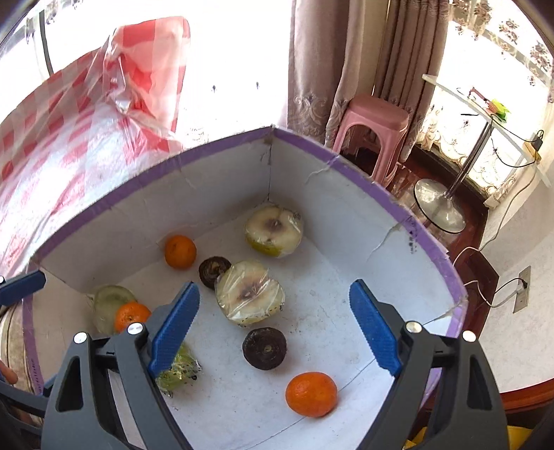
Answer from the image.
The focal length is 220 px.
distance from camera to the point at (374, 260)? Somewhere near 191 mm.
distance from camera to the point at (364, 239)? Somewhere near 194 mm.
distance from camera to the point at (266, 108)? Somewhere near 998 mm.
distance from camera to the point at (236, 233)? Somewhere near 267 mm.
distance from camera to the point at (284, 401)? Somewhere near 156 mm.
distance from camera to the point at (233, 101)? Somewhere near 894 mm.
